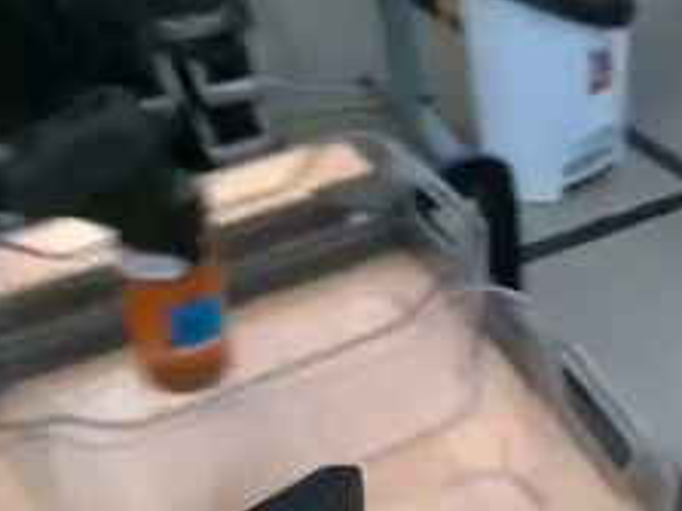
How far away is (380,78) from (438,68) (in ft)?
0.653

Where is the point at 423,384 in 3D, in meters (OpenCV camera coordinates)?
(0.049, 0.075, 0.573)

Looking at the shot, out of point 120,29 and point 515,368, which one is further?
point 515,368

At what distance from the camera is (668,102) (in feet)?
8.987

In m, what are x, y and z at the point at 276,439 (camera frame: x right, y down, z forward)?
(-0.034, 0.102, 0.556)

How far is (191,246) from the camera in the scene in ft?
1.532

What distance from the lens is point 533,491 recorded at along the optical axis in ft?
1.604

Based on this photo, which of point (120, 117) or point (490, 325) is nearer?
point (120, 117)

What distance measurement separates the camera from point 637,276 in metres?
2.054

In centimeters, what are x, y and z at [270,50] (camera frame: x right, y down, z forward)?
(-20.8, -65.7, 335.1)

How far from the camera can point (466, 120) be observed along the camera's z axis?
8.856 ft

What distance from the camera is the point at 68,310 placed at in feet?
2.202

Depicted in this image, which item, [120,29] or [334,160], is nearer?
[120,29]

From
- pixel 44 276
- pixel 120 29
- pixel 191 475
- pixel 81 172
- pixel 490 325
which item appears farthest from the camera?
pixel 44 276

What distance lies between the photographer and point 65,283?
689mm

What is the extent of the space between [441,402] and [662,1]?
10.491 ft

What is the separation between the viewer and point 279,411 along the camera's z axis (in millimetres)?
575

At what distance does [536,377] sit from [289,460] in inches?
5.65

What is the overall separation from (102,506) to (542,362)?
0.246 meters

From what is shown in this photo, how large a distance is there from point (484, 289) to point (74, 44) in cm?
28.8

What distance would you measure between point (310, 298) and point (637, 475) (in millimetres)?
266

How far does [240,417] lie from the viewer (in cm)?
57.9

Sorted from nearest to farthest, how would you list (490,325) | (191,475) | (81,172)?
1. (81,172)
2. (191,475)
3. (490,325)
